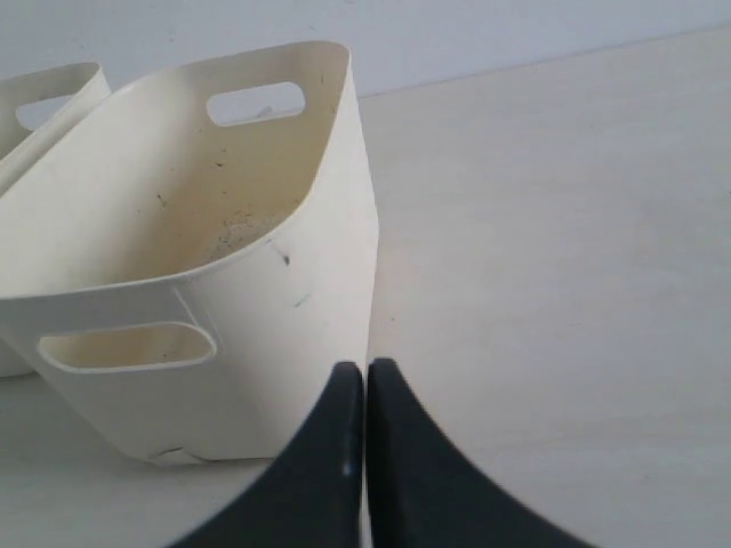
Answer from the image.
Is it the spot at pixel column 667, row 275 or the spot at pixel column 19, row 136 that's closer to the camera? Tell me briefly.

The spot at pixel column 667, row 275 is the nearer one.

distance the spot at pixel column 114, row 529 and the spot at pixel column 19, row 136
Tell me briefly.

My estimate is 39.5 cm.

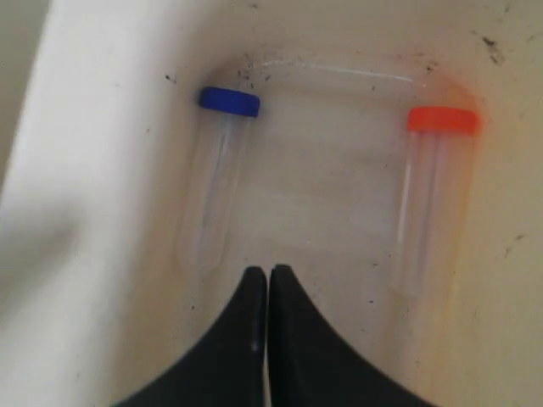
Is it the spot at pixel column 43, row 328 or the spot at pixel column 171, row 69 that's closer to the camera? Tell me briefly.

The spot at pixel column 43, row 328 is the nearer one.

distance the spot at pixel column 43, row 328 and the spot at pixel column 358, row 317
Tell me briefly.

My estimate is 17.1 cm.

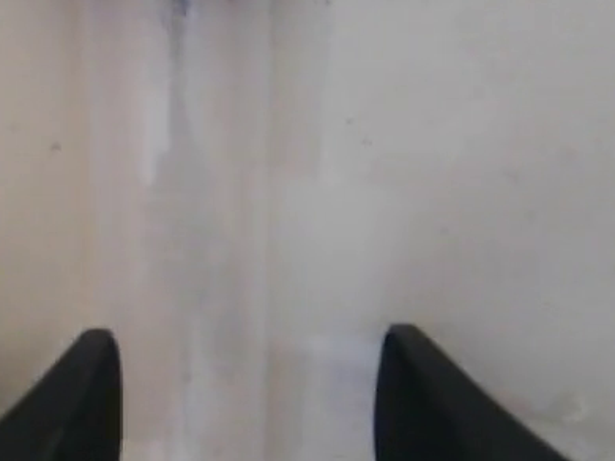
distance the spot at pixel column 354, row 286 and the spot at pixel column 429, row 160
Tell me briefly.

My estimate is 2.6 cm.

